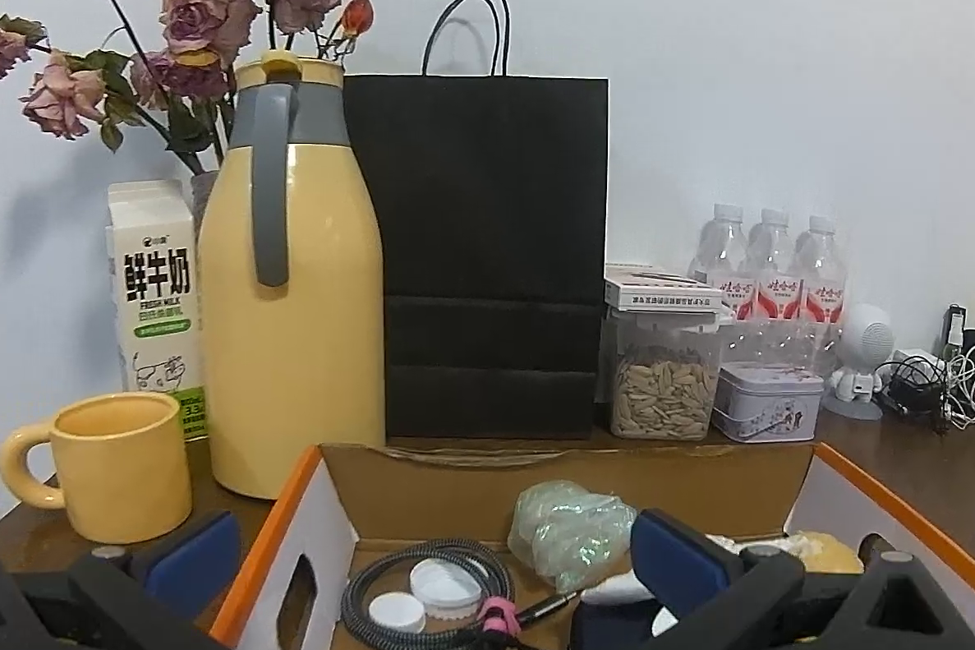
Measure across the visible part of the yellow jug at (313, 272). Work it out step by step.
Actual span ≈ 13.1 cm
Edges: (198, 277), (381, 270)
Span in pixels = √((381 − 198)² + (277 − 270)²) = 183 px
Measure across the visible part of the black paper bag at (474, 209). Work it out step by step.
Actual span ≈ 32.5 cm
Edges: (473, 435), (476, 77)
Span in pixels = √((476 − 473)² + (435 − 77)²) = 358 px
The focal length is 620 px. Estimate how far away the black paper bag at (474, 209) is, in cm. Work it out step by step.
Depth = focal length × actual span ÷ span in pixels = 620 × 32.5 ÷ 358 = 56.3 cm
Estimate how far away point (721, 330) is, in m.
0.51
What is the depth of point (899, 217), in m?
0.61
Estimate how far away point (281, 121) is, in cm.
33.3
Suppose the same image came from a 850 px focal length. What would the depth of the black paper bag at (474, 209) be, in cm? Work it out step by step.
Depth = focal length × actual span ÷ span in pixels = 850 × 32.5 ÷ 358 = 77.2 cm
